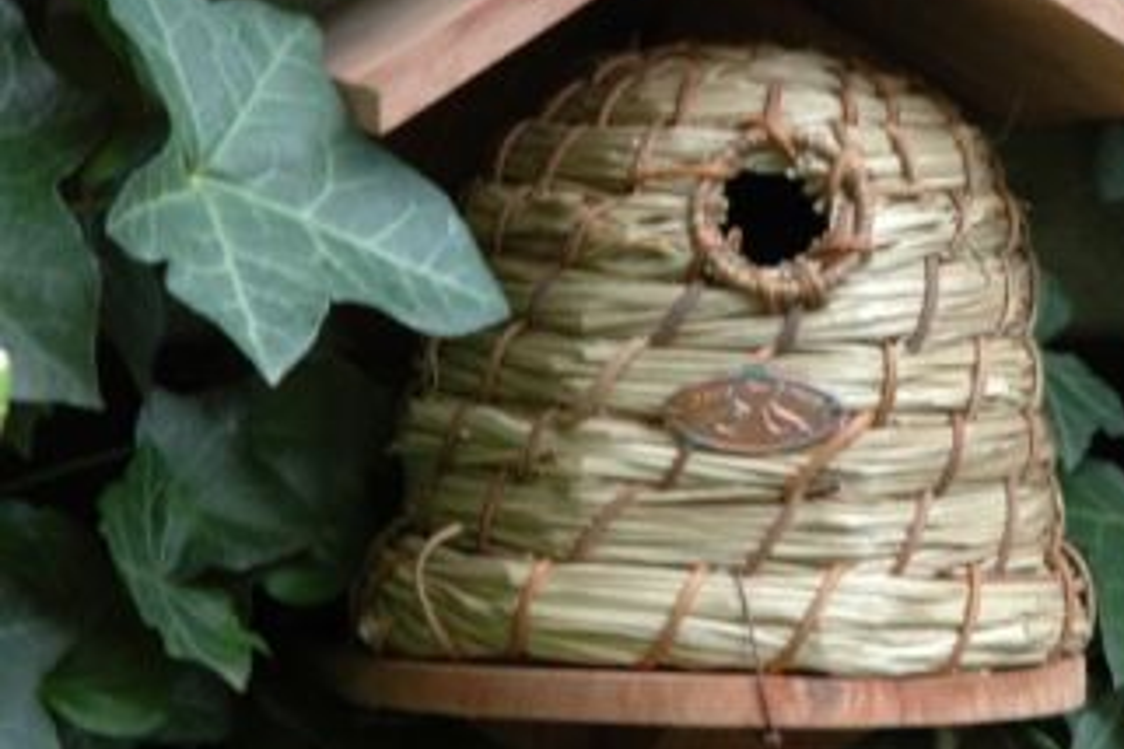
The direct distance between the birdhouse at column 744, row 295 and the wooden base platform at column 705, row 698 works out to 89 millimeters.
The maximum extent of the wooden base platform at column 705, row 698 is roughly 163 millimeters.
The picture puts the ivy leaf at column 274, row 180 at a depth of 1046 millimeters.
